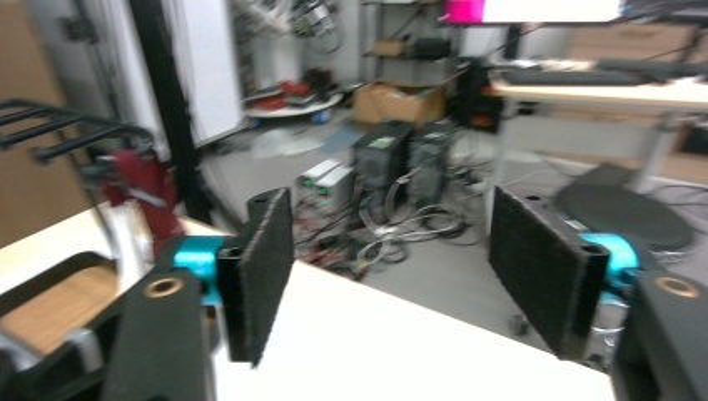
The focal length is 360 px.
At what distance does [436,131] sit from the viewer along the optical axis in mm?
1729

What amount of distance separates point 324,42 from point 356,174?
2.086m

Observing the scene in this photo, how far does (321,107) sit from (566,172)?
70.49 inches

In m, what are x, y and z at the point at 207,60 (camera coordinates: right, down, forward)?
(-0.867, -0.828, 2.150)

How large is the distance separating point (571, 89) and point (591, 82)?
0.102 meters

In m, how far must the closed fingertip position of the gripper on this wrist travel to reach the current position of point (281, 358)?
0.239

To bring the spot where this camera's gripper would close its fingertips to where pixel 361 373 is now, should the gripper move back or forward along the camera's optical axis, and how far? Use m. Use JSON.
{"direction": "forward", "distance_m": 0.179}

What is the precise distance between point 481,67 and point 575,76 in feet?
4.518

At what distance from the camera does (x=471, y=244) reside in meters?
1.528

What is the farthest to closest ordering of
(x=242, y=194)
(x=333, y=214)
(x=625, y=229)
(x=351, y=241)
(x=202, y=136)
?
(x=202, y=136) → (x=242, y=194) → (x=333, y=214) → (x=351, y=241) → (x=625, y=229)

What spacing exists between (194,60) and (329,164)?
1.046 meters

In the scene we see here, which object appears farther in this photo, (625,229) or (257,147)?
(257,147)

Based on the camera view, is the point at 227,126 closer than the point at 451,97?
Yes

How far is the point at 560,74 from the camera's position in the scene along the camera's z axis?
4.044ft

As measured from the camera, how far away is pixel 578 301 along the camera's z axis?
0.069m

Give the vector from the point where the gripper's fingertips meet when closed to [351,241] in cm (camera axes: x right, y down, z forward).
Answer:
(-1.7, 16.7, 142.1)

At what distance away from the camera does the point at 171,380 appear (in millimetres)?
47

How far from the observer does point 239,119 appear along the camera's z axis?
97.62 inches

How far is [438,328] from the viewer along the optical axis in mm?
333

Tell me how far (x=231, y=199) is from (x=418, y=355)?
1.704m

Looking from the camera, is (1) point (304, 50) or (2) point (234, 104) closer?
(2) point (234, 104)

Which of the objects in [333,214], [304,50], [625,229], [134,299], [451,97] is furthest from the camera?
[304,50]

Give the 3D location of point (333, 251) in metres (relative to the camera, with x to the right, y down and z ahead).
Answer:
(-0.083, 0.208, 1.476)

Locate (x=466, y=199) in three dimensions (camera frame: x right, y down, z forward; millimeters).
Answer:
(564, -2, 1809)

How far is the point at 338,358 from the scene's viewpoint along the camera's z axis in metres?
0.303

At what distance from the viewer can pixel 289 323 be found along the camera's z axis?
33.4 centimetres

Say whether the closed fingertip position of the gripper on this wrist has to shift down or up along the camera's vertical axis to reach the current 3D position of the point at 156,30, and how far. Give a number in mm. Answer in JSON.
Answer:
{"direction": "up", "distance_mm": 500}
